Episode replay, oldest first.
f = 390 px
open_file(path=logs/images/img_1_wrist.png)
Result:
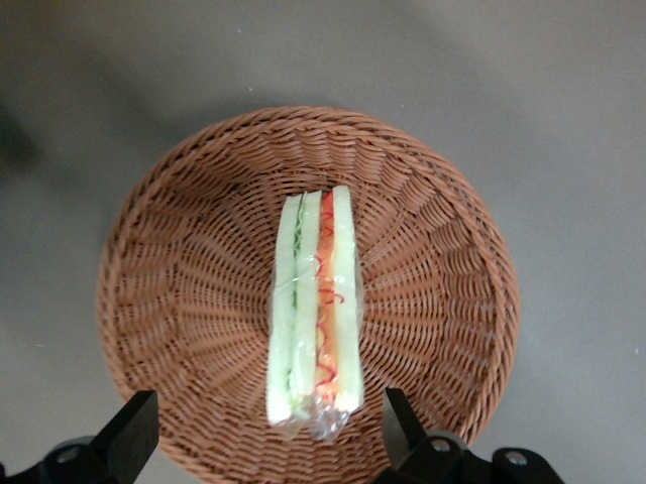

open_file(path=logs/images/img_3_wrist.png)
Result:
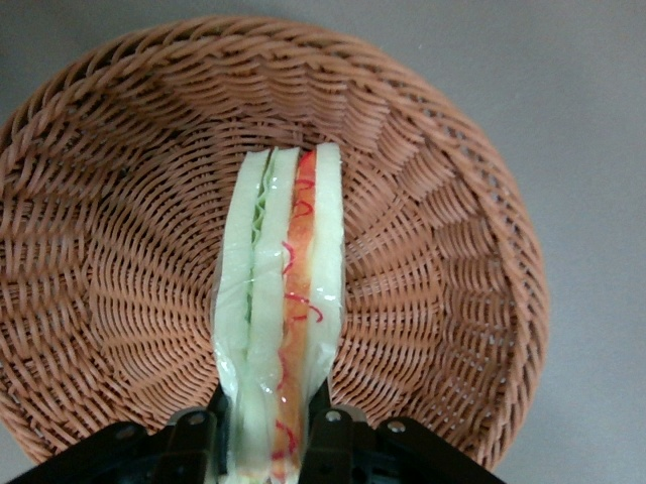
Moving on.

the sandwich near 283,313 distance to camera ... 15 cm
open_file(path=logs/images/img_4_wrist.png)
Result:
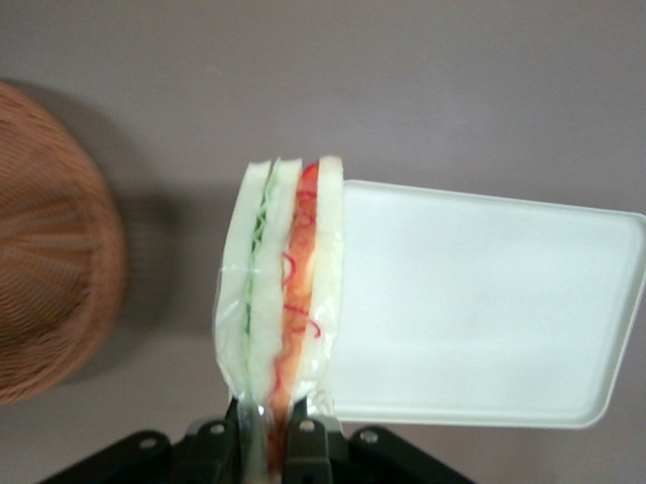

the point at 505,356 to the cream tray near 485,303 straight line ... 7 cm
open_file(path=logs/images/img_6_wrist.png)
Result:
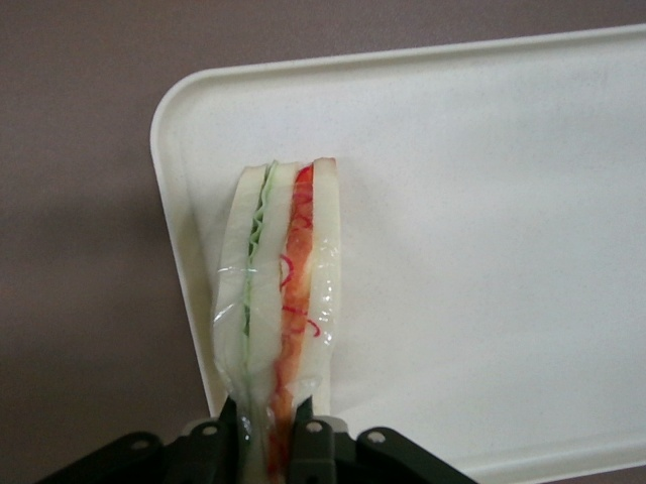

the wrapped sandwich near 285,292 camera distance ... 13 cm
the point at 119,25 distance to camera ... 18 cm
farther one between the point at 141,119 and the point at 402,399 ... The point at 402,399
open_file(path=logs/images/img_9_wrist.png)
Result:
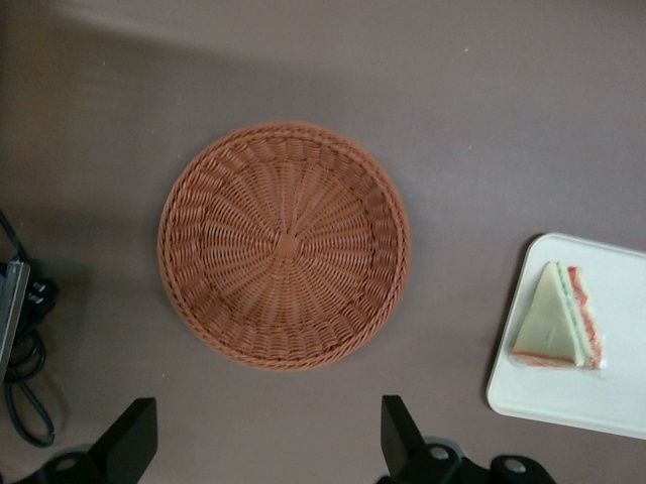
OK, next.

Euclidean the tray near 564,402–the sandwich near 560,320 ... 15 cm
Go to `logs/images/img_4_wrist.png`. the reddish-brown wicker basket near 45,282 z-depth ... 38 cm
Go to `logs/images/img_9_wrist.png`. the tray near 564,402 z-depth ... 56 cm
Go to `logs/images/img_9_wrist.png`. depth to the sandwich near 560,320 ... 50 cm
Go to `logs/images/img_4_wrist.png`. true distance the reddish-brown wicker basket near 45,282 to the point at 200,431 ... 35 cm
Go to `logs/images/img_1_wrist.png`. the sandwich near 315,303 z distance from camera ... 22 cm
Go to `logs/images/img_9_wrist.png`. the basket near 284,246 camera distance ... 50 cm
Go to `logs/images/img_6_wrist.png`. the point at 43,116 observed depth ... 19 cm
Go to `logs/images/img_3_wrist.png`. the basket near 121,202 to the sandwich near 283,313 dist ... 14 cm
